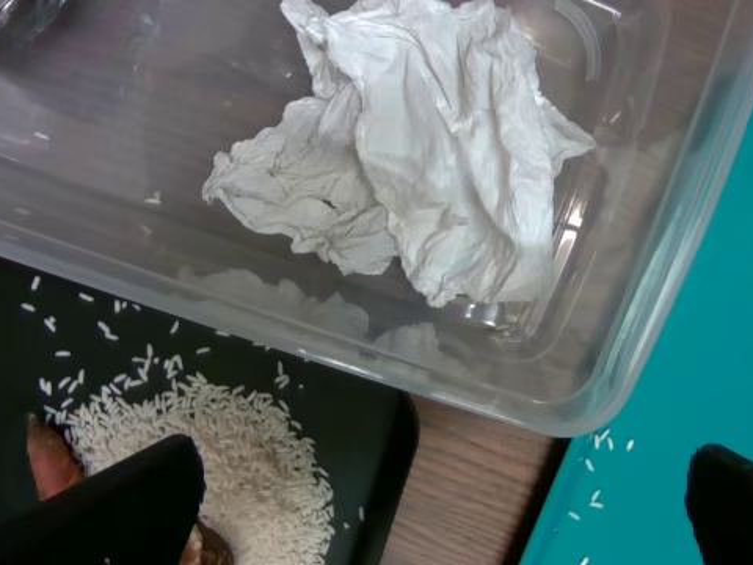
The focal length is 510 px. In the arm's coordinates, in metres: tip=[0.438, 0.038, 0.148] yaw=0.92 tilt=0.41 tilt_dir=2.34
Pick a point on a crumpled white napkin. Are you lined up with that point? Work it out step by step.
Crumpled white napkin: pixel (413, 157)
Where the gripper would land: (424, 340)
Error right in the picture ≈ -0.006 m
Error up in the picture ≈ 0.080 m
Picture right, in the arm's axes = (cos(yaw), sin(yaw)) = (cos(0.92), sin(0.92)) = (0.606, 0.796)
Picture up, in the arm's axes = (-sin(yaw), cos(yaw)) = (-0.796, 0.606)
Move = error right × picture right + error up × picture up = -0.006 × (0.606, 0.796) + 0.080 × (-0.796, 0.606) = (-0.067, 0.044) m
Goal = tip + move = (0.438, 0.038) + (-0.067, 0.044) = (0.371, 0.082) m
Distance to move = √((-0.067)² + 0.044²) = 0.080 m
Lined up (within 0.02 m)? 0.080 ≥ 0.02, so no
